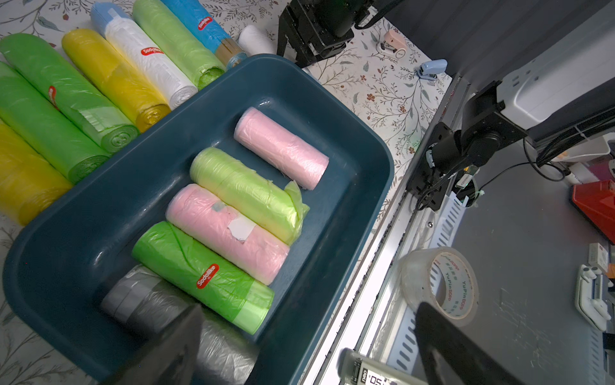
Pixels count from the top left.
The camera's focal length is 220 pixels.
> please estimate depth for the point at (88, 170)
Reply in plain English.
It's roughly 231 millimetres from the lens.
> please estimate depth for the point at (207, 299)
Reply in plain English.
It's roughly 214 millimetres from the lens.
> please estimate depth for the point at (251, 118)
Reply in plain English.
It's roughly 291 millimetres from the lens.
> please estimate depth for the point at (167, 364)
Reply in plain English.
It's roughly 72 millimetres from the lens.
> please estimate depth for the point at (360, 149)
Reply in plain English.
It's roughly 334 millimetres from the lens.
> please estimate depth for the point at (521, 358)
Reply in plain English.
It's roughly 352 millimetres from the lens.
